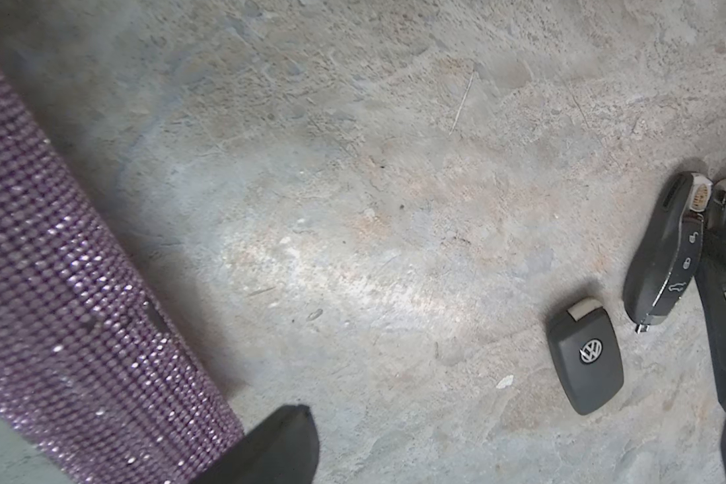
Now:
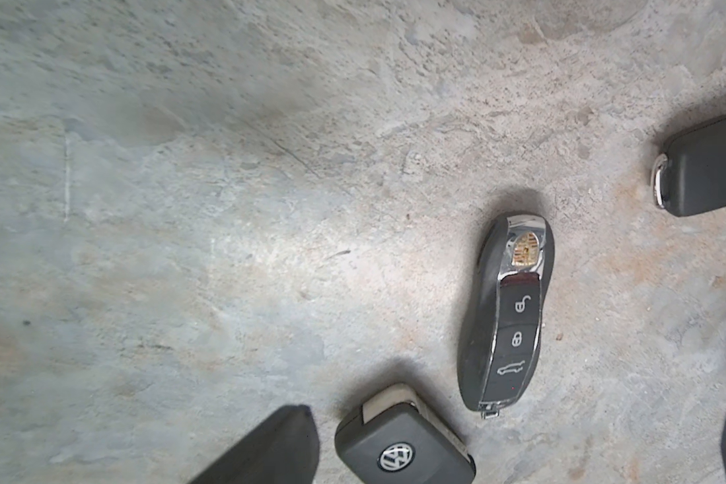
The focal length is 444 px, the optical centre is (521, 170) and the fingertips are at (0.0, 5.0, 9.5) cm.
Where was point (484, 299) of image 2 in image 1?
[668, 231]
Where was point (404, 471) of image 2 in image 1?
[593, 364]
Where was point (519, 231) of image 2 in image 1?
[698, 183]
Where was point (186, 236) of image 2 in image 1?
[507, 156]
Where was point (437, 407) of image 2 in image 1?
[611, 320]
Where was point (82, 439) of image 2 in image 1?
[396, 309]
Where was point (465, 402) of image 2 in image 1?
[631, 317]
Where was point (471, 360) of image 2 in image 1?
[650, 278]
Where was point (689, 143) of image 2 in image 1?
out of view
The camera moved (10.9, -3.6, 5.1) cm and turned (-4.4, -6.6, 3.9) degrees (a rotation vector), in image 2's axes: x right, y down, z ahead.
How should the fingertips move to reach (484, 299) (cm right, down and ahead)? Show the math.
In image 1: (668, 231)
Lens distortion: small
With the camera's turn undone = (668, 231) rotated by (4.4, 6.6, -3.9) degrees = (729, 186)
Disparity in x = 729 - 484 = 245 px
Pixels from centre = 729 - 521 = 208 px
Depth = (focal length * move right - pixels from centre * move ahead) / disparity = (444 * 10.9 - 208 * 5.1) / 245 = (4839.6 - 1060.8) / 245 = 3778.8 / 245 = 15.4 cm
Right of the camera: about -1.3 cm
Down from the camera: about 4.2 cm
Offset = (right, down, depth) - fingertips = (-1.3, 4.2, 15.4) - (0.0, 5.0, 9.5) = (-1.3, -0.8, 5.9) cm
Between the fingers? no
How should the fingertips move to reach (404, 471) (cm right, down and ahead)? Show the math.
In image 1: (593, 364)
Lens distortion: small
With the camera's turn undone = (593, 364) rotated by (4.4, 6.6, -3.9) degrees = (656, 322)
Disparity in x = 656 - 404 = 252 px
Pixels from centre = 656 - 521 = 135 px
Depth = (focal length * move right - pixels from centre * move ahead) / disparity = (444 * 10.9 - 135 * 5.1) / 252 = (4839.6 - 688.5) / 252 = 4151.1 / 252 = 16.5 cm
Right of the camera: about -4.3 cm
Down from the camera: about 10.5 cm
Offset = (right, down, depth) - fingertips = (-4.3, 10.5, 16.5) - (0.0, 5.0, 9.5) = (-4.3, 5.5, 7.0) cm
Between the fingers? no
